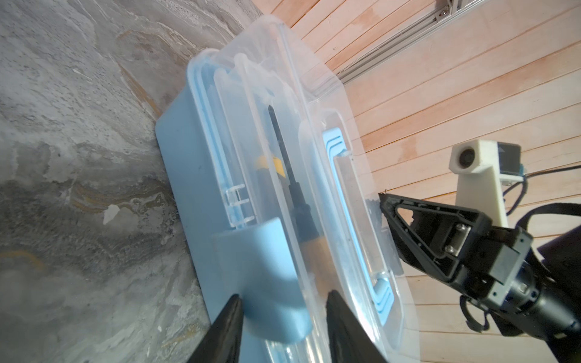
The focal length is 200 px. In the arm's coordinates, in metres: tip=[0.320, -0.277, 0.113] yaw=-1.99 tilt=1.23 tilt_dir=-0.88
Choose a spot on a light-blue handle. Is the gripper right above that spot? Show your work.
Light-blue handle: at (382, 294)
Going straight down, the gripper lands at: (283, 305)
Error right in the image ~ 0.080 m
Error up in the image ~ 0.008 m
Image right, in the arm's axes = (cos(yaw), sin(yaw)) = (cos(-1.99), sin(-1.99)) = (-0.407, -0.913)
Image up, in the arm's axes = (-sin(yaw), cos(yaw)) = (0.913, -0.407)
Move = error right * image right + error up * image up = 0.080 * (-0.407, -0.913) + 0.008 * (0.913, -0.407) = (-0.025, -0.076) m
Goal = tip + move = (0.320, -0.277) + (-0.025, -0.076) = (0.295, -0.353) m
Distance to move = sqrt((-0.025)**2 + (-0.076)**2) = 0.080 m
Lined up (within 0.02 m)? 0.080 >= 0.02, so no
